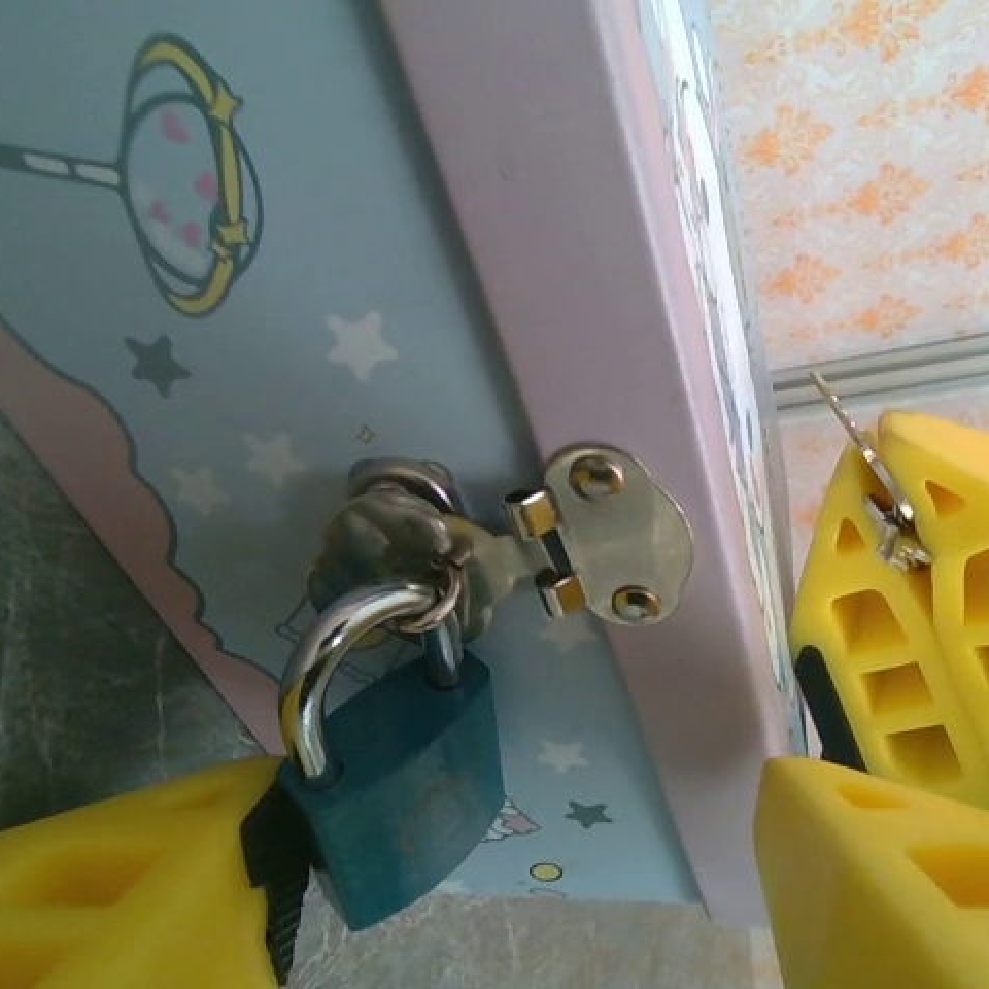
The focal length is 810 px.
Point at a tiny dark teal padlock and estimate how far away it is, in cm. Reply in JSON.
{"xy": [394, 777], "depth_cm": 8.0}
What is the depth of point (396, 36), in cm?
5.5
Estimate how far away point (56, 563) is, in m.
0.092
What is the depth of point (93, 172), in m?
0.066
